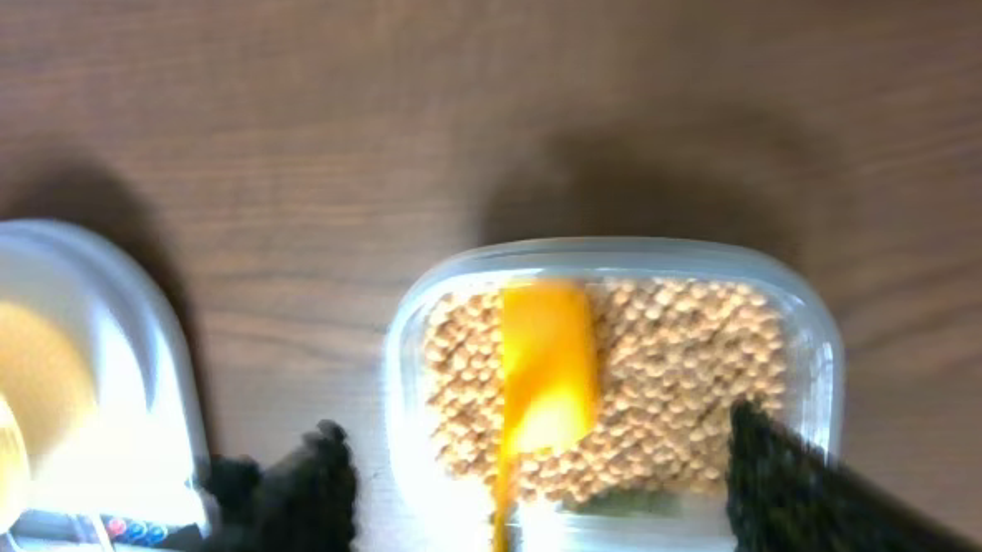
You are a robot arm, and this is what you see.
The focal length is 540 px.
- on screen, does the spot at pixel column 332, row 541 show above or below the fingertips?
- In the frame, the spot at pixel column 332, row 541 is below the fingertips.
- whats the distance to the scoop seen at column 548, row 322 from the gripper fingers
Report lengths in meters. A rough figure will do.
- It's 0.10 m.
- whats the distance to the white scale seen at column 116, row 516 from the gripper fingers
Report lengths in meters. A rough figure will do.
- It's 0.35 m.
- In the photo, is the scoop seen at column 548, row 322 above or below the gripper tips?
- The scoop seen at column 548, row 322 appears above the gripper tips in the photo.
